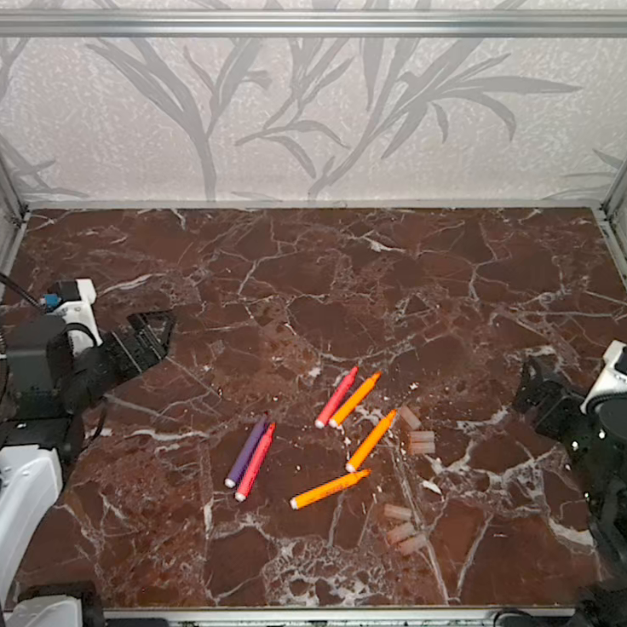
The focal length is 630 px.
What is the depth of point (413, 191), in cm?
126.6
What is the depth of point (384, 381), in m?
0.996
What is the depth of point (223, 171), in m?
1.225
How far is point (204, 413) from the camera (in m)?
0.961
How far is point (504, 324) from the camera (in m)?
1.065
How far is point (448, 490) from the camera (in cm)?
88.4
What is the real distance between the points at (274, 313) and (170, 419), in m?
0.252
